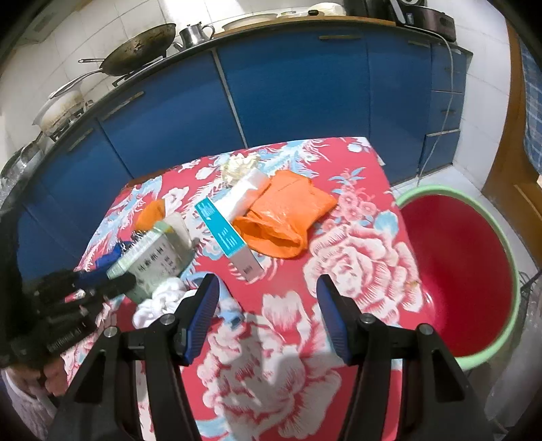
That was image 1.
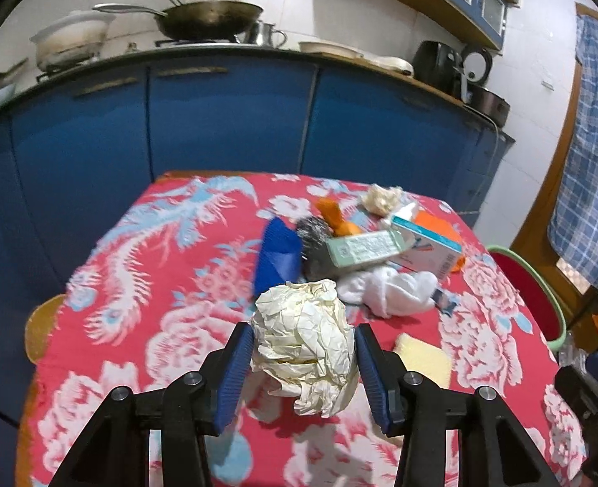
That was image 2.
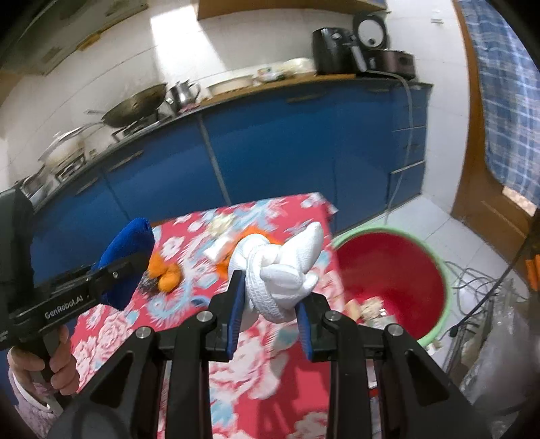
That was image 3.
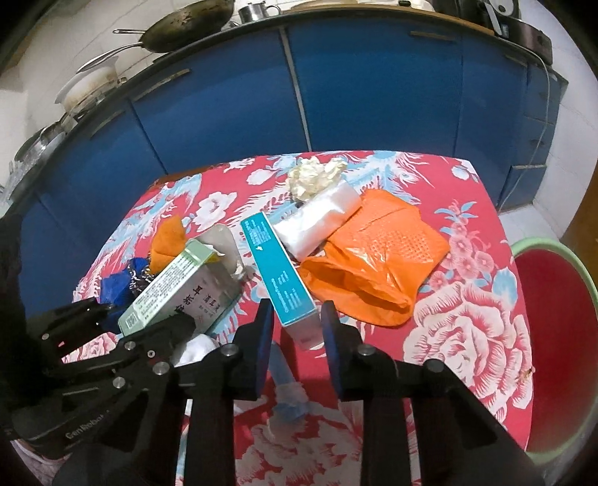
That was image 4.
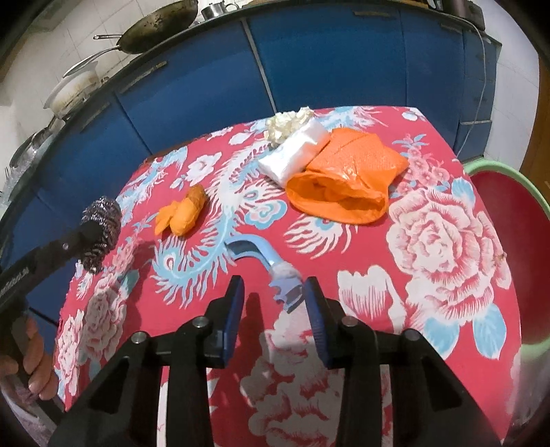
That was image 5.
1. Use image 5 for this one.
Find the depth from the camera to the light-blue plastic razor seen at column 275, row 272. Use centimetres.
12.6 cm.
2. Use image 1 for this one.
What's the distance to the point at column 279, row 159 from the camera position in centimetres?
32.2 cm.
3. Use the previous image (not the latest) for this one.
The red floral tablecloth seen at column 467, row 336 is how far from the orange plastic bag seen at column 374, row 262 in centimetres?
8.8 cm.
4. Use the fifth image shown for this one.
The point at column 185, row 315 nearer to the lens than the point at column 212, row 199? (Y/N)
Y.
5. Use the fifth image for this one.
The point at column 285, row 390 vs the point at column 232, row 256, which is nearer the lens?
The point at column 285, row 390.
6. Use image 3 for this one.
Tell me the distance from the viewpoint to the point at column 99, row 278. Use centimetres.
11.2 cm.
